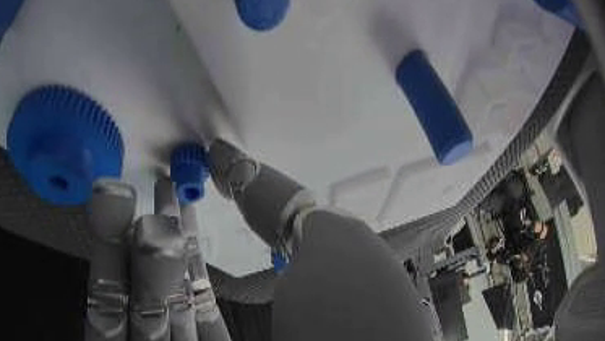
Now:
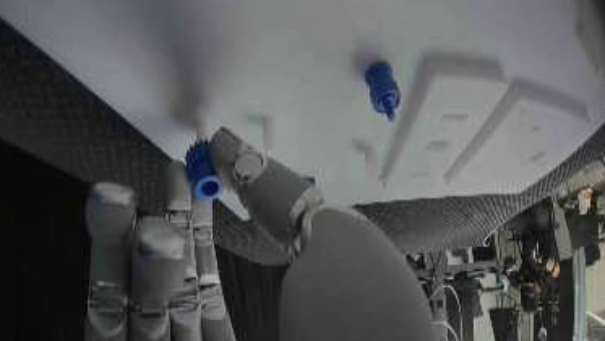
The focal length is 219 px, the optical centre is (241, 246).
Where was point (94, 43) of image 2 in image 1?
[147, 211]
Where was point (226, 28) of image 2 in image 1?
[221, 202]
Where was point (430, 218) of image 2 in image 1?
[385, 242]
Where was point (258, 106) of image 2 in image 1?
[241, 225]
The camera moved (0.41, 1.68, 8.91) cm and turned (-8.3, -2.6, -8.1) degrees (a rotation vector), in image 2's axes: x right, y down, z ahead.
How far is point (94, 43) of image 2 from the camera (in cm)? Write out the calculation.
Match in image 1: (147, 211)
Lens distortion: too large to triangulate
Depth ≈ 6.5 cm
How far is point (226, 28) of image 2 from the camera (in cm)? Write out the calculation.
Match in image 1: (221, 202)
Lens distortion: too large to triangulate
Depth ≈ 6.9 cm
